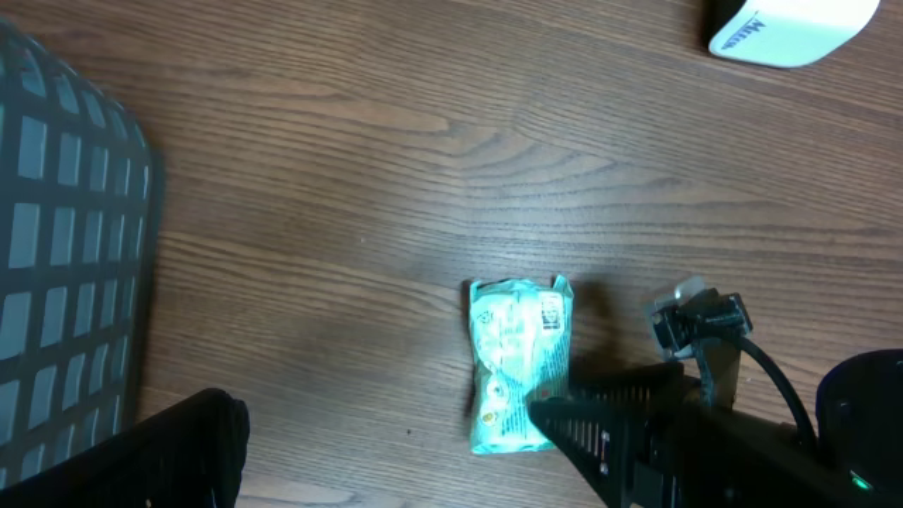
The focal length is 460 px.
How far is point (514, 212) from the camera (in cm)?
34.5
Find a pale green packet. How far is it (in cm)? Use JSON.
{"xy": [522, 311], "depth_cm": 32.0}
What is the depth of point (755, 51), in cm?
34.2
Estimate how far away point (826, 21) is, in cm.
30.4
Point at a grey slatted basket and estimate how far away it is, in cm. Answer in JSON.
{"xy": [79, 162], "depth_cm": 21.3}
